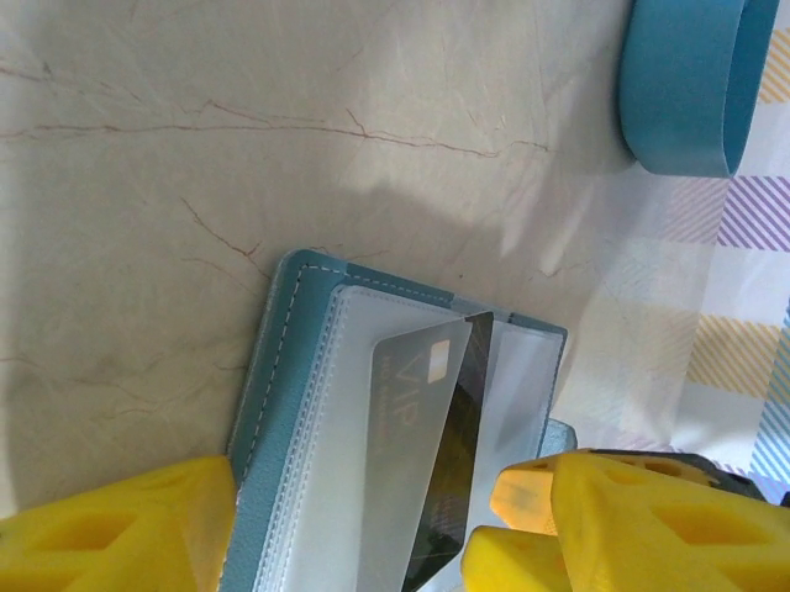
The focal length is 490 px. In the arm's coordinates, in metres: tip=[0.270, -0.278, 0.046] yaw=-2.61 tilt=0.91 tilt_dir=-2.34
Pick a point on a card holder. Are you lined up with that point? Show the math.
Card holder: pixel (278, 382)
Spot straight below the gripper: (332, 452)
Error right in the picture ≈ -0.007 m
Error up in the picture ≈ 0.017 m
Picture right, in the arm's axes = (cos(yaw), sin(yaw)) = (cos(-2.61), sin(-2.61)) = (-0.862, -0.507)
Picture up, in the arm's axes = (-sin(yaw), cos(yaw)) = (0.507, -0.862)
Move = error right · picture right + error up · picture up = -0.007 · (-0.862, -0.507) + 0.017 · (0.507, -0.862) = (0.015, -0.011) m
New position = tip + move = (0.270, -0.278) + (0.015, -0.011) = (0.285, -0.289) m
Distance to move = √(0.015² + (-0.011)²) = 0.019 m
Lined up (within 0.02 m)? 0.019 < 0.02, so yes
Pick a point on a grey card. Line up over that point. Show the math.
Grey card: pixel (407, 433)
Spot straight below the gripper: (332, 452)
Error right in the picture ≈ 0.026 m
Error up in the picture ≈ -0.007 m (measured in the arm's xy plane; from this camera angle, the point appears above the landing spot)
Picture right, in the arm's axes = (cos(yaw), sin(yaw)) = (cos(-2.61), sin(-2.61)) = (-0.862, -0.507)
Picture up, in the arm's axes = (-sin(yaw), cos(yaw)) = (0.507, -0.862)
Move = error right · picture right + error up · picture up = 0.026 · (-0.862, -0.507) + (-0.007) · (0.507, -0.862) = (-0.026, -0.007) m
New position = tip + move = (0.270, -0.278) + (-0.026, -0.007) = (0.244, -0.285) m
Distance to move = √((-0.026)² + (-0.007)²) = 0.027 m
Lined up already (within 0.02 m)? 0.027 ≥ 0.02, so no
